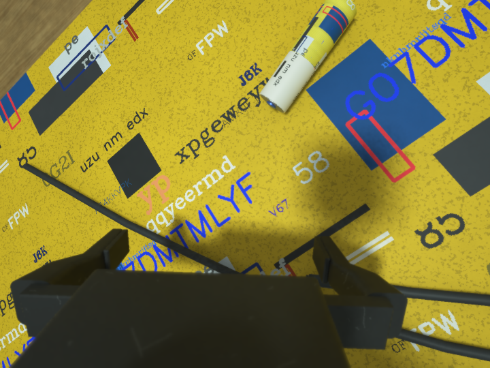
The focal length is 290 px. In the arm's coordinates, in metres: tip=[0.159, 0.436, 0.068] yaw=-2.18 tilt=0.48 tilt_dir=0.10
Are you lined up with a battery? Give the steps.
Battery: at (308, 53)
Where the gripper would land: (248, 235)
Offset right in the image ≈ 0.036 m
Offset up in the image ≈ 0.099 m
Image right, in the arm's axes = (cos(yaw), sin(yaw)) = (cos(-2.18), sin(-2.18)) = (-0.572, -0.820)
Image up, in the arm's axes = (-sin(yaw), cos(yaw)) = (0.820, -0.572)
Move = offset right × image right + offset up × image up = 0.036 × (-0.572, -0.820) + 0.099 × (0.820, -0.572) = (0.061, -0.086) m
New position = tip + move = (0.159, 0.436) + (0.061, -0.086) = (0.220, 0.350) m
Distance to move = √(0.061² + (-0.086)²) = 0.105 m
Lined up (within 0.02 m)? 0.105 ≥ 0.02, so no
